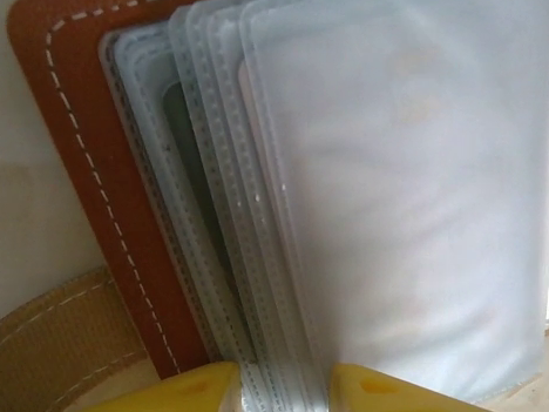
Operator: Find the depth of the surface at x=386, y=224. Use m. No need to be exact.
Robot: 0.08 m
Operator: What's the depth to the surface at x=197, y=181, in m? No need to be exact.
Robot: 0.07 m
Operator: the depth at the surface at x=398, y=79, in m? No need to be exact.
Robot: 0.07 m
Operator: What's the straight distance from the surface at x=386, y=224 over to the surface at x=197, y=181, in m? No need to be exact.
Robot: 0.03 m
